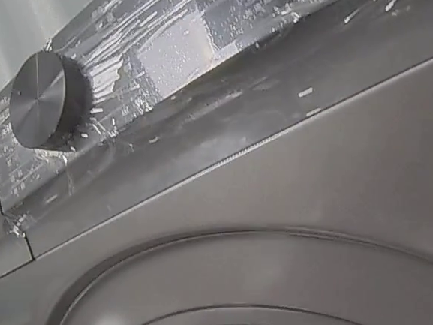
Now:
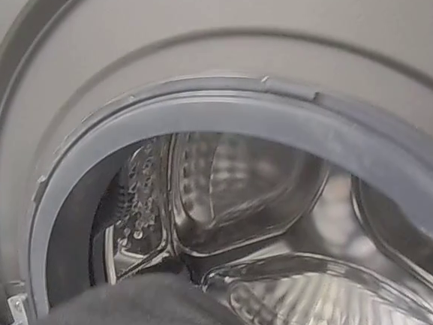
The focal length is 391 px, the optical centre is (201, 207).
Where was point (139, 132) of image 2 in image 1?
out of view
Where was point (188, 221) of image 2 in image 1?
out of view
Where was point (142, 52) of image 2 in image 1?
[190, 308]
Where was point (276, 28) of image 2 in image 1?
[292, 307]
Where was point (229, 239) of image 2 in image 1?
out of view
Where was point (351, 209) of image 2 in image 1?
hidden
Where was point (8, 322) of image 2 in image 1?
out of view
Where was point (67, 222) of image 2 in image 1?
out of view
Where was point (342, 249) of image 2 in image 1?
out of view
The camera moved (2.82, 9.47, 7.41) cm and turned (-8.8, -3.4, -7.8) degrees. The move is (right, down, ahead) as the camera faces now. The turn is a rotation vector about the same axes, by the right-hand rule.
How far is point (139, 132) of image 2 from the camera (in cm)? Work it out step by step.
Match in image 1: out of view, so can't triangulate
Depth: about 17.4 cm
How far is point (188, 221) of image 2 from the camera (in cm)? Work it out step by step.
Match in image 1: out of view, so can't triangulate
Depth: about 56.7 cm
